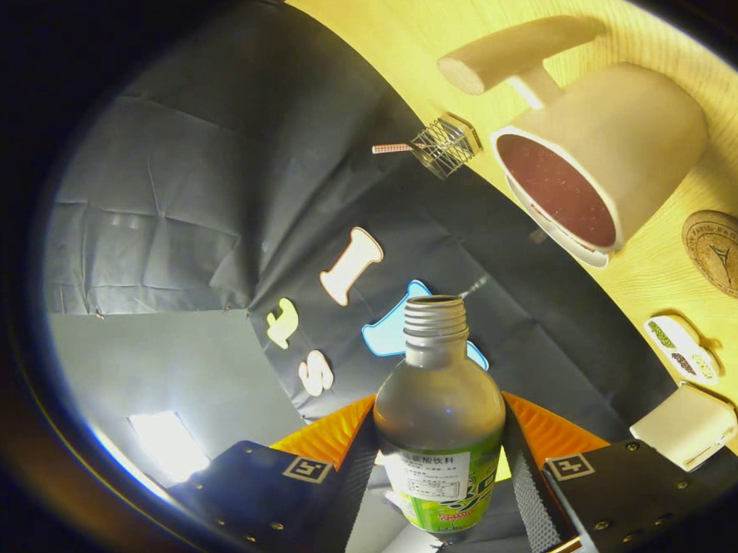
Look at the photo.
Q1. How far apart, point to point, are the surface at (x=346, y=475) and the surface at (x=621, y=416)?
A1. Between the surface at (x=346, y=475) and the surface at (x=621, y=416), the distance is 0.69 m.

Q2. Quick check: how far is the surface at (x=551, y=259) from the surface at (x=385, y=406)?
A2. Measured in 3D, the distance from the surface at (x=551, y=259) to the surface at (x=385, y=406) is 0.58 m.

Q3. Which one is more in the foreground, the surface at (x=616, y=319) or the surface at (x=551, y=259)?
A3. Of the surface at (x=616, y=319) and the surface at (x=551, y=259), nearest the camera position is the surface at (x=616, y=319).

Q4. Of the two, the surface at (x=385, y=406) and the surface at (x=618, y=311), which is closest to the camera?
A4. Checking the surface at (x=385, y=406) against the surface at (x=618, y=311), the one with less depth is the surface at (x=385, y=406).

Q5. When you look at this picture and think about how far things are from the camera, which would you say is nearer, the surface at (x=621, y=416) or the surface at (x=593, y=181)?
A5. Of the surface at (x=621, y=416) and the surface at (x=593, y=181), the shallower in depth is the surface at (x=593, y=181).

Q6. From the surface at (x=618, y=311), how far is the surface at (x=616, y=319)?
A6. The distance from the surface at (x=618, y=311) to the surface at (x=616, y=319) is 0.02 m.

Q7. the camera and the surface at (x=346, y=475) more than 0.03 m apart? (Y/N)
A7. Y

